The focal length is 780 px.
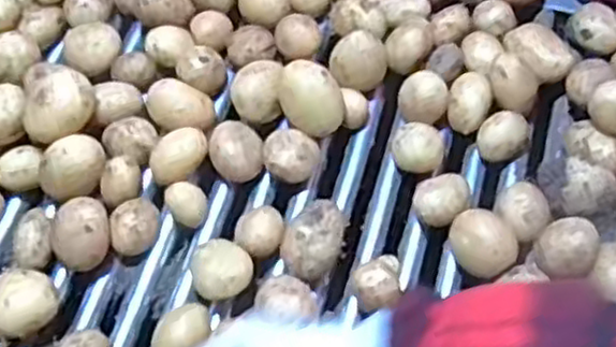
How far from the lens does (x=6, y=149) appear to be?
1.995 feet

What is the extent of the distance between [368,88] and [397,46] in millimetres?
41

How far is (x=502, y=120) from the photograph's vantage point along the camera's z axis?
589 mm

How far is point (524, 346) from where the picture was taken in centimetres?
36.3

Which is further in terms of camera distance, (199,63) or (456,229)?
(199,63)

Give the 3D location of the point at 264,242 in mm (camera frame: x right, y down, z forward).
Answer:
(-31, 48, 567)

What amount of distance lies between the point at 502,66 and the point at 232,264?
252 millimetres

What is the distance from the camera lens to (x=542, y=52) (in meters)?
0.604

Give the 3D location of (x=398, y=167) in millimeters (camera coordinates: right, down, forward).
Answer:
(72, -6, 609)

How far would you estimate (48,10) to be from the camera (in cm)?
65.6

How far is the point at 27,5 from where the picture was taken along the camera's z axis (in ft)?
2.154

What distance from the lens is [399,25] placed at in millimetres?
620

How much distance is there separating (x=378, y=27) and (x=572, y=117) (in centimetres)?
17.3

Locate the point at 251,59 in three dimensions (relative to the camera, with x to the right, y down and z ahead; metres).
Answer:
(-0.046, -0.093, 0.630)

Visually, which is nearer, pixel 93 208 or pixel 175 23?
pixel 93 208

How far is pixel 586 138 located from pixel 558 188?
49mm

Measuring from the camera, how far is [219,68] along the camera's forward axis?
62.6cm

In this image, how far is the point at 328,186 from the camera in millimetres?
614

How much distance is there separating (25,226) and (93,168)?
0.205 feet

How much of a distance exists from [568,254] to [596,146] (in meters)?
0.095
